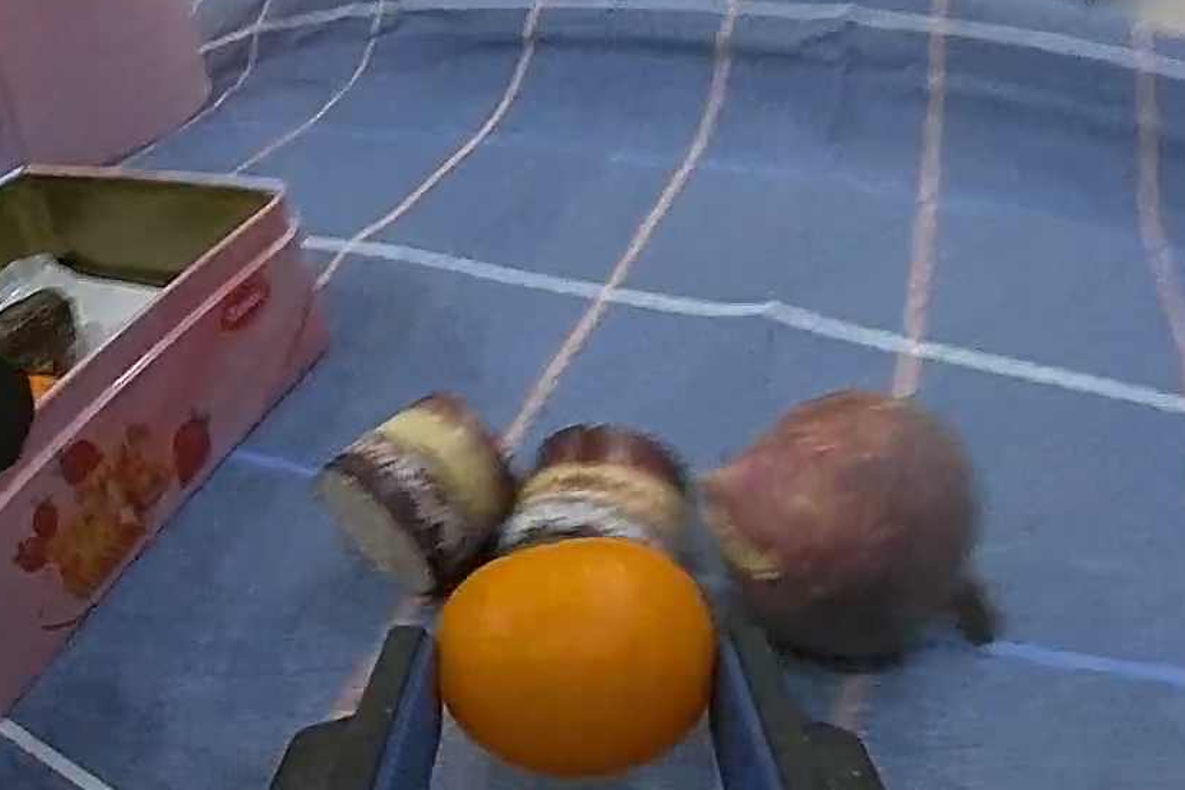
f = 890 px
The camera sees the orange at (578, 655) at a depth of 4.2in.
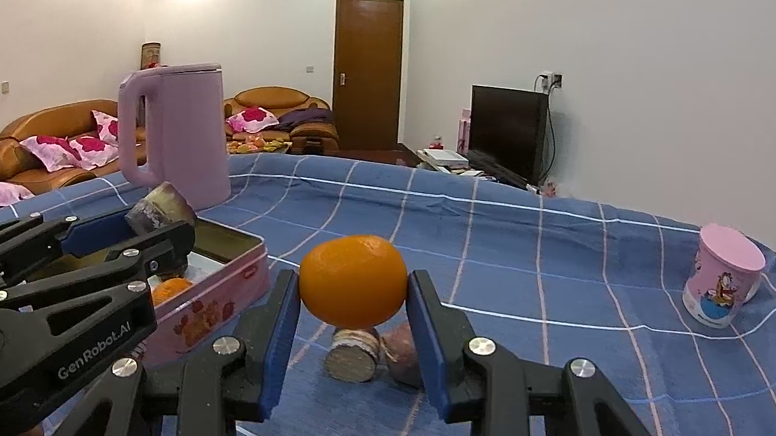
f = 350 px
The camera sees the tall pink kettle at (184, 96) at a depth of 17.3in.
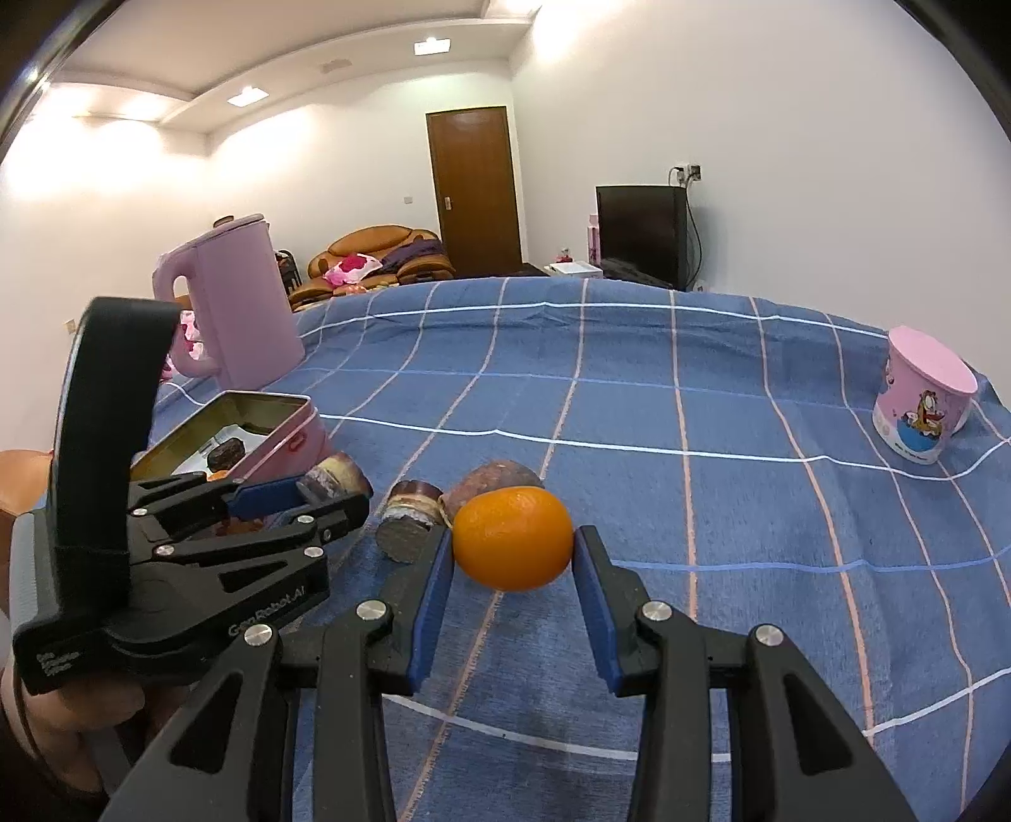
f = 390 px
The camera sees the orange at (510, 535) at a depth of 4.3in.
